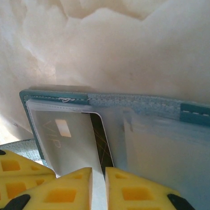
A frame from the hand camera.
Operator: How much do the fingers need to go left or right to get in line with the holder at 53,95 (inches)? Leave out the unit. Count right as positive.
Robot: -1.0
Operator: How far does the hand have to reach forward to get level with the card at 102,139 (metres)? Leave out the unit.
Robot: 0.006
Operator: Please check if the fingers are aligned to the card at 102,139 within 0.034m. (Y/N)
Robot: Y
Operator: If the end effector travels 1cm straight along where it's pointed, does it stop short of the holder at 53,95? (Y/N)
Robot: Y
